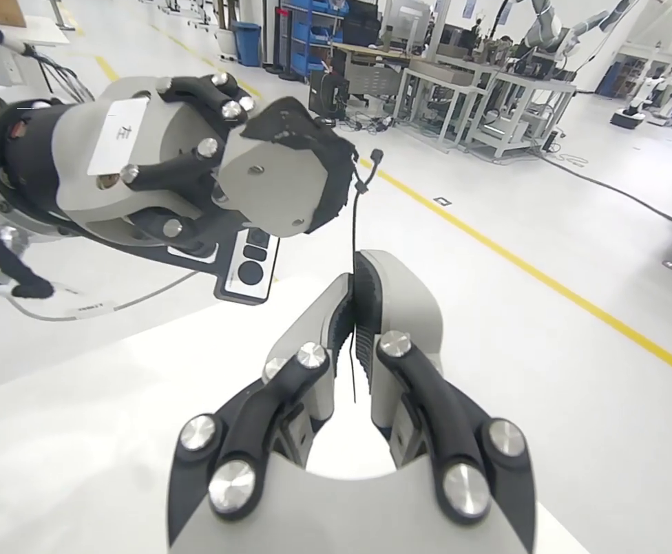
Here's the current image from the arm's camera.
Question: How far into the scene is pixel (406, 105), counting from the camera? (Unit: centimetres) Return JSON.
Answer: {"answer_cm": 391.2}

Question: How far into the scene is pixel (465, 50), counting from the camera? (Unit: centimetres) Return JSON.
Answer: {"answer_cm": 356.8}

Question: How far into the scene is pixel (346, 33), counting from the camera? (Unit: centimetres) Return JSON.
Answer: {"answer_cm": 387.0}

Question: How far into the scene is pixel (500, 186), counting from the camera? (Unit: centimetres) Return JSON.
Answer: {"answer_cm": 287.3}

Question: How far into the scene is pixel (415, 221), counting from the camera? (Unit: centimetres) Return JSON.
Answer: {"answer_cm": 217.3}

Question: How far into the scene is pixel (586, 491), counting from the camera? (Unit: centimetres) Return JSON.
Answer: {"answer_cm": 103.3}

